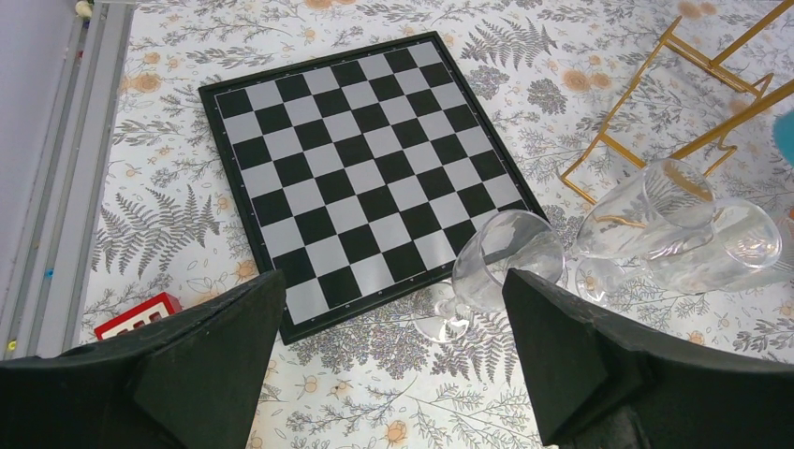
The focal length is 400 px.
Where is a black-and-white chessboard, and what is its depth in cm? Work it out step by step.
Position in the image: (373, 173)
Edges: (241, 216), (492, 130)
Size in pixels = √((492 - 241)² + (216 - 130)²) = 265 px
Real size ≈ 31.2 cm
Depth = focal length × real size / size in pixels = 400 × 31.2 / 265 = 47.1 cm
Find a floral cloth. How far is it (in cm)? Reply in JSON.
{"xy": [371, 388], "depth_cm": 39.4}
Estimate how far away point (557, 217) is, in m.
0.491
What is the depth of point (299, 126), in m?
0.467
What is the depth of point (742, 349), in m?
0.460
